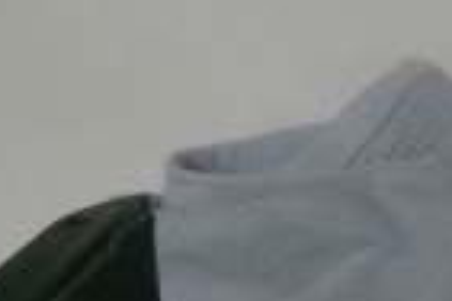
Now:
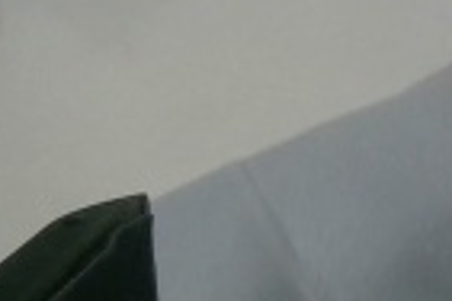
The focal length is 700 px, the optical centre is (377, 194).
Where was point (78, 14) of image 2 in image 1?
out of view
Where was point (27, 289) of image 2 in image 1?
on the gripper
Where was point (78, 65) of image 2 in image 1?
out of view
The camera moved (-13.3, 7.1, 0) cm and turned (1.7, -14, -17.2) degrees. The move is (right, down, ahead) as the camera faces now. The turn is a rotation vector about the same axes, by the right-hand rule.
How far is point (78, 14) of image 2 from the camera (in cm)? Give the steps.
Match in image 1: out of view, so can't triangulate
Estimated depth ≈ 28.2 cm
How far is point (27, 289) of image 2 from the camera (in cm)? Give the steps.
Match in image 1: it moves with the camera, so can't triangulate
Estimated depth ≈ 6.9 cm
